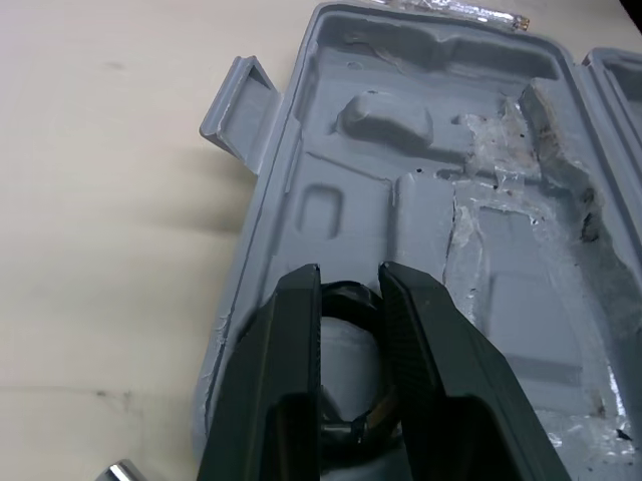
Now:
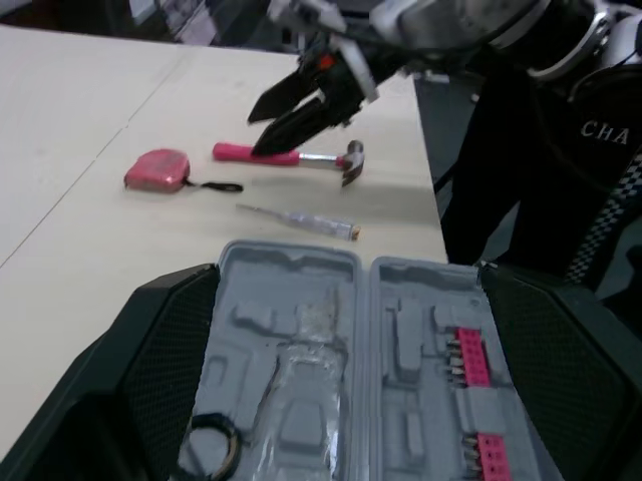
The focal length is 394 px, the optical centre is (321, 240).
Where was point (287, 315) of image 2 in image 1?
[443, 127]
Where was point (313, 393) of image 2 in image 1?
[531, 263]
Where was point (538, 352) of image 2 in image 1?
on the gripper
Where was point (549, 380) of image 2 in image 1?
on the gripper
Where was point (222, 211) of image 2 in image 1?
out of view
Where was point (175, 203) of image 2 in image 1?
out of view
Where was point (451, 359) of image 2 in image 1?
out of view
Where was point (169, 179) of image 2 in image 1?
out of view
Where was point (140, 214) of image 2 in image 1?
out of view
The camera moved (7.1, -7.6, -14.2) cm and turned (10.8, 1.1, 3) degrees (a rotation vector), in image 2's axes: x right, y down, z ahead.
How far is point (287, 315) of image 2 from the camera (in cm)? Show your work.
Match in image 1: (443, 127)
Lens distortion: small
Corrected for the turn = (443, 127) rotated by (-10.8, -1.1, -3) degrees = (427, 199)
Disparity in x = 427 - 287 = 140 px
Pixels from centre = 427 - 321 = 106 px
Depth = (focal length · move right - pixels from centre · move ahead) / disparity = (394 · 7.1 - 106 · (-14.2)) / 140 = (2797.4 - (-1505.2)) / 140 = 4302.6 / 140 = 30.7 cm
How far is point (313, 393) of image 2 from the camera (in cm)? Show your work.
Match in image 1: (531, 263)
Lens distortion: small
Corrected for the turn = (531, 263) rotated by (-10.8, -1.1, -3) degrees = (530, 327)
Disparity in x = 530 - 313 = 217 px
Pixels from centre = 530 - 321 = 209 px
Depth = (focal length · move right - pixels from centre · move ahead) / disparity = (394 · 7.1 - 209 · (-14.2)) / 217 = (2797.4 - (-2967.8)) / 217 = 5765.2 / 217 = 26.6 cm
